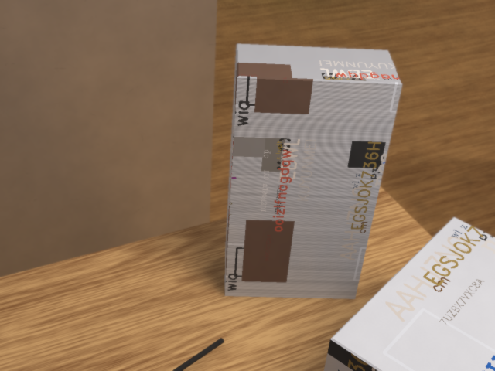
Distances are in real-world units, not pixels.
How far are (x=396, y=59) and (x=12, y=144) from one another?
5.843 ft

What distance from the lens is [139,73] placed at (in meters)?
0.824

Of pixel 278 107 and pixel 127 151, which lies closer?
pixel 278 107

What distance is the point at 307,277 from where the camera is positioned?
0.448 metres

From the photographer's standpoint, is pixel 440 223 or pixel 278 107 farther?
pixel 440 223

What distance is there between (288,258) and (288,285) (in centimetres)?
2.4

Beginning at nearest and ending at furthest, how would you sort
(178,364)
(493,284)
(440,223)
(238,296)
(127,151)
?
(493,284), (178,364), (238,296), (127,151), (440,223)

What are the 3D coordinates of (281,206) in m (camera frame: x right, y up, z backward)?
(0.020, -0.013, -0.411)

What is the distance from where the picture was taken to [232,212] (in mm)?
413

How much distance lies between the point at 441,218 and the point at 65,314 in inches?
54.06

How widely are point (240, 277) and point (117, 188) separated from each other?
0.494 meters

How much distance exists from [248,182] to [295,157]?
3.2 centimetres

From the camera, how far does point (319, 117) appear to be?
1.227 feet

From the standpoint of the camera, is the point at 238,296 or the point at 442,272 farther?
the point at 238,296

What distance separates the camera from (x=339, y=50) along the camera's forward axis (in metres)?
0.389

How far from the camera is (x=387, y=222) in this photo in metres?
0.529

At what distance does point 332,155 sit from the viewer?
0.390 metres

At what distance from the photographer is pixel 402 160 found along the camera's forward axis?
1.868 meters

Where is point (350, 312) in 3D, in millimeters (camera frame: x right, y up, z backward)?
(68, -84, -452)

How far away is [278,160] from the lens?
39.1cm

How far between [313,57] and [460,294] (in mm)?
150

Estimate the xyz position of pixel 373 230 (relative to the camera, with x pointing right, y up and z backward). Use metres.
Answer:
(0.095, -0.034, -0.520)

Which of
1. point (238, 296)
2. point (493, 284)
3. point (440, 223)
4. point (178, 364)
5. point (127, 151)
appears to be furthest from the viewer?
point (440, 223)
